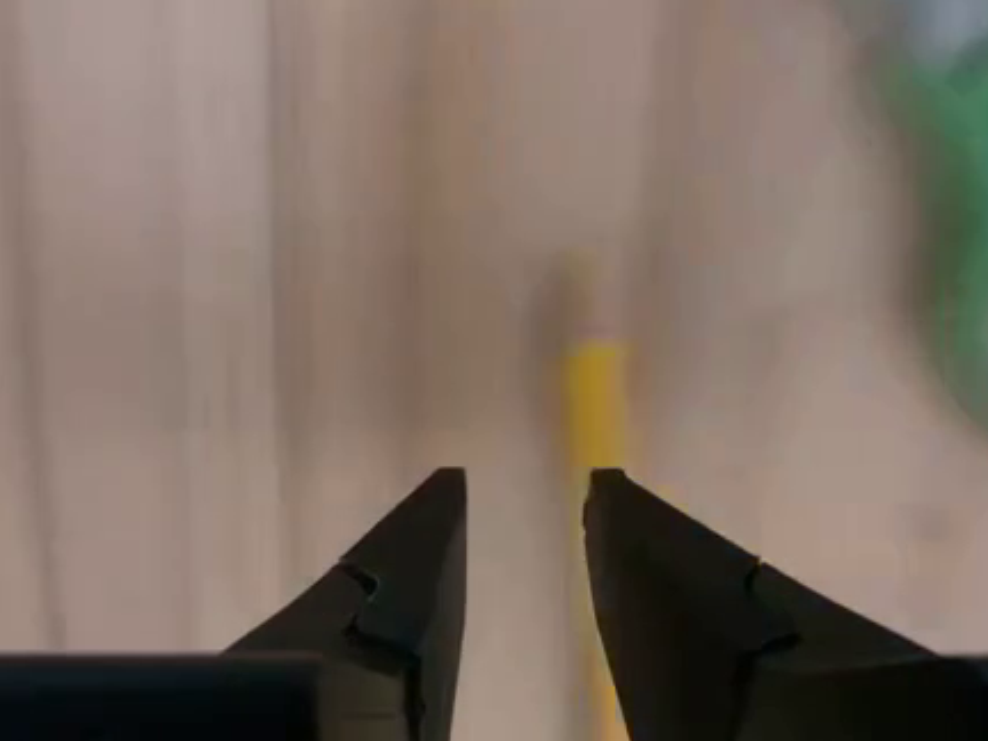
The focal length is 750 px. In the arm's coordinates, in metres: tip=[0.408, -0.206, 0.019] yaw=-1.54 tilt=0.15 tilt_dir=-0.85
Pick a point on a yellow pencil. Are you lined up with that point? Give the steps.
Yellow pencil: pixel (595, 401)
Going straight down, the gripper lands at: (513, 454)
Gap right in the image: about 0.013 m
Gap up in the image: about 0.010 m
Image right, in the arm's axes = (cos(yaw), sin(yaw)) = (cos(-1.54), sin(-1.54)) = (0.031, -1.000)
Image up, in the arm's axes = (-sin(yaw), cos(yaw)) = (1.000, 0.031)
Move = gap right * image right + gap up * image up = 0.013 * (0.031, -1.000) + 0.010 * (1.000, 0.031) = (0.010, -0.013) m
Target = tip + move = (0.408, -0.206) + (0.010, -0.013) = (0.418, -0.219) m
Distance to move = sqrt(0.010^2 + (-0.013)^2) = 0.016 m
Lined up (within 0.02 m)? 0.016 < 0.02, so yes
